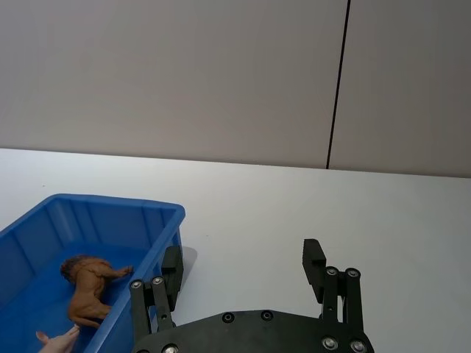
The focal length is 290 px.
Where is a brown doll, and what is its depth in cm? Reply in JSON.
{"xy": [89, 272], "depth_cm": 29.2}
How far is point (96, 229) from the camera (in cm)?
36.2
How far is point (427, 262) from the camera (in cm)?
34.1
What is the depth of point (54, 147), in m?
0.63
